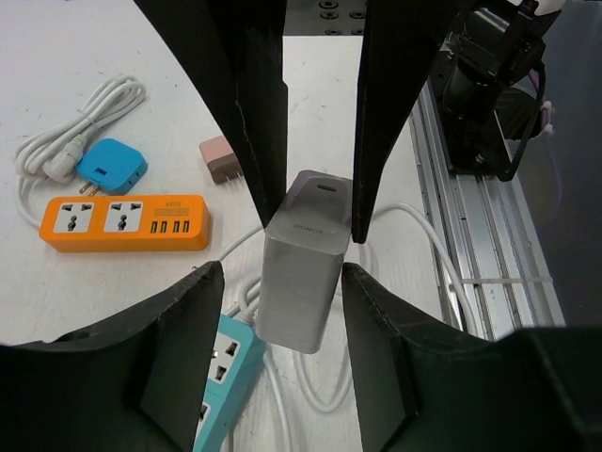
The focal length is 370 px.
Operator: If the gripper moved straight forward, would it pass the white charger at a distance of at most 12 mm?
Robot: no
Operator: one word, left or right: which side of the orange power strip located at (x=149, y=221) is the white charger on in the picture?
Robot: right
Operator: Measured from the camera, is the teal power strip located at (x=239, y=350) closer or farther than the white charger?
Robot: farther
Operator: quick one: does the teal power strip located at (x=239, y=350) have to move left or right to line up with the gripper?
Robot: right
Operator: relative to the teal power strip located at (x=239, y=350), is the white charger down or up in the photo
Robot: up
